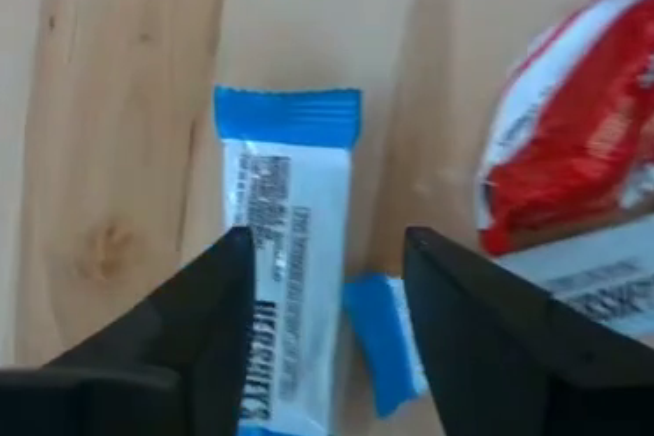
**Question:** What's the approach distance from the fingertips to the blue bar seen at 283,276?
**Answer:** The blue bar seen at 283,276 is 0.016 meters ahead.

